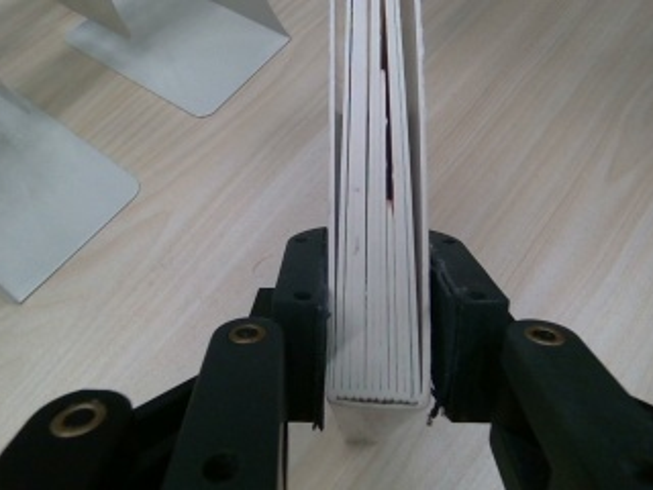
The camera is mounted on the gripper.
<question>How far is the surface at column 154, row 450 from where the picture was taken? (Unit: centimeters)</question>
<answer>6.4 centimeters</answer>
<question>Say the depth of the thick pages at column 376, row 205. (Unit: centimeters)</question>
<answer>8.9 centimeters</answer>
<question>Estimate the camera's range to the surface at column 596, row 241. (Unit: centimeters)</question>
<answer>22.0 centimeters</answer>
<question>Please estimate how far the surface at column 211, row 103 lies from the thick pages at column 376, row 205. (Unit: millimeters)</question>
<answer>212 millimeters</answer>
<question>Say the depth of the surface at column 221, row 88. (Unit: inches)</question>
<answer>10.8 inches</answer>
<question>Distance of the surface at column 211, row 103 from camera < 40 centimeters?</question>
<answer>yes</answer>
